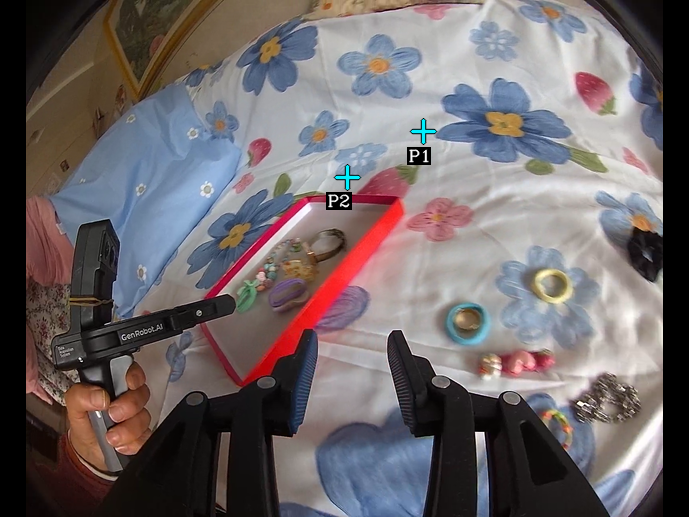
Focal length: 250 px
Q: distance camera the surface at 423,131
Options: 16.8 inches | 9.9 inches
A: 16.8 inches
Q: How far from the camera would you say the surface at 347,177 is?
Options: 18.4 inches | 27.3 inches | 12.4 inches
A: 18.4 inches
